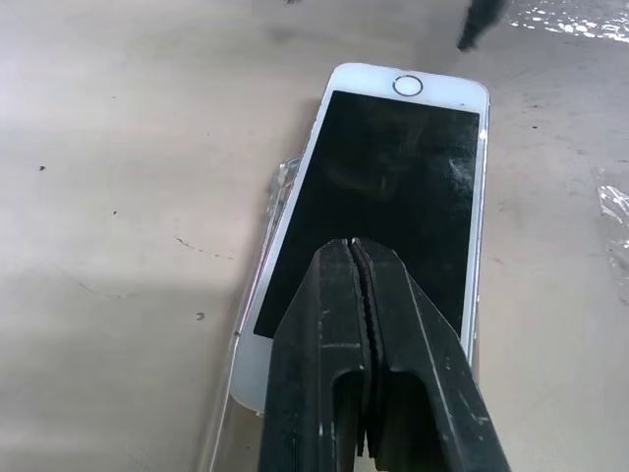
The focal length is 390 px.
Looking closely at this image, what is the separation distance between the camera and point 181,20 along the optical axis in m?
0.165

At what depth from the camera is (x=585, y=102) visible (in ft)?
0.496

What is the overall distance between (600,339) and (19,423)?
0.478 feet

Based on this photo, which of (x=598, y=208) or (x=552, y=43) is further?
(x=552, y=43)

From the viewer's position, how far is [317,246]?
105 mm

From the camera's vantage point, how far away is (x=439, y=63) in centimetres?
15.8

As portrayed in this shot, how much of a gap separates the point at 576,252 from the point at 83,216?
0.489 ft

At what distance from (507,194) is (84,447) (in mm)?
137

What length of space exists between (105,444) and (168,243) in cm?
5.2

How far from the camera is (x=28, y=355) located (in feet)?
0.316

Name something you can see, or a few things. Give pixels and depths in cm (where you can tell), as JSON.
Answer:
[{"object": "white smartphone", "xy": [392, 187], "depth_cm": 11.4}, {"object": "clear plastic phone case", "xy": [278, 192]}]

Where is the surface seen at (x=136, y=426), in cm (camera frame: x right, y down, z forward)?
(-4.1, 4.4, 8.8)

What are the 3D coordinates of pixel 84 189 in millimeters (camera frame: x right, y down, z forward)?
(-72, -15, 120)

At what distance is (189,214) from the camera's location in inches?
4.63

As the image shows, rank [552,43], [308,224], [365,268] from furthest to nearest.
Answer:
[552,43], [308,224], [365,268]

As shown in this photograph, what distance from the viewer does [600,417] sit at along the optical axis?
0.299 feet

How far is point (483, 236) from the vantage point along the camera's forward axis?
0.389ft

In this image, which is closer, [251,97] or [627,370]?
[627,370]
